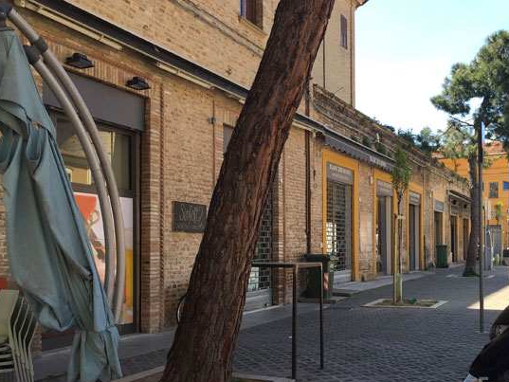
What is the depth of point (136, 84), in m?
8.922
